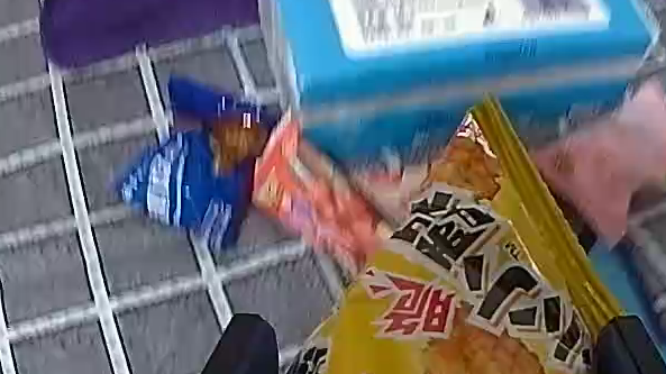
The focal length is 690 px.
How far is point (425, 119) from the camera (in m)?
0.28
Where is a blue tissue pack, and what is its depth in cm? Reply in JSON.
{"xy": [393, 19], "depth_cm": 25.6}
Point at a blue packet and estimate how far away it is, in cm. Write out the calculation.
Pixel: (175, 181)
Endpoints: (169, 224), (215, 153)
Size in the image = √((215 − 169)² + (224 − 153)²) = 85 px
Physical size ≈ 3.2 cm
Depth = focal length × physical size ÷ size in the image = 690 × 3.2 ÷ 85 = 26.0 cm
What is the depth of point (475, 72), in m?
0.27
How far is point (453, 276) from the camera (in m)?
0.11
